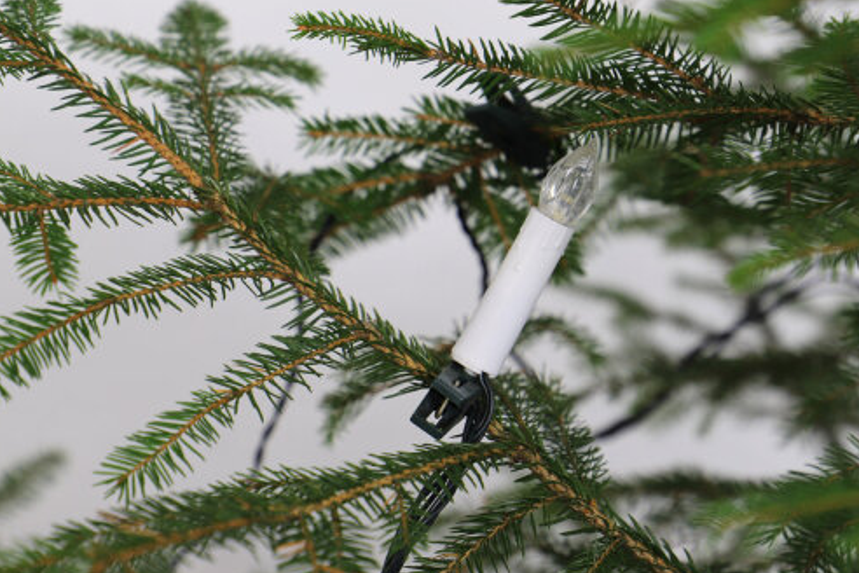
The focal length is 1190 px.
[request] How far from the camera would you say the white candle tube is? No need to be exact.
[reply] 507 millimeters
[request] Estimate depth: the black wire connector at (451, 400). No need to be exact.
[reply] 487 millimeters
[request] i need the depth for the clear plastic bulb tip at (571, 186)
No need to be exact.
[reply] 532 millimeters
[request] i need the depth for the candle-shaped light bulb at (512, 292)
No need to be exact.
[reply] 507 millimeters
